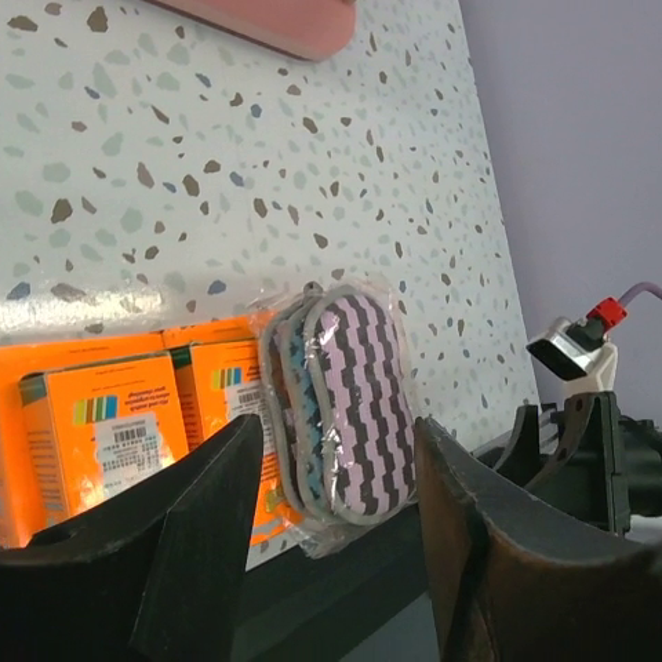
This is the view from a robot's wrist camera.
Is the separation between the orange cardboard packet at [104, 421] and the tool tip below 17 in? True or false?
True

